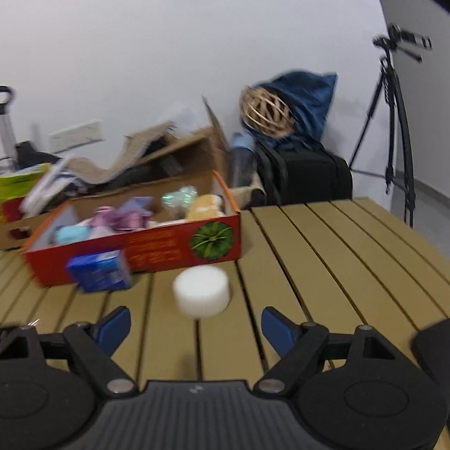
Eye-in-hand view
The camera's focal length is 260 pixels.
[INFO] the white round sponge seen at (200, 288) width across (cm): 5.8
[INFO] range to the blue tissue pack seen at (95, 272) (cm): 30.9
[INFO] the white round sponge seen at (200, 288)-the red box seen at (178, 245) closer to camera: white round sponge
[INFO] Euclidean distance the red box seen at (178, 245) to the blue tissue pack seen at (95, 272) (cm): 11.2
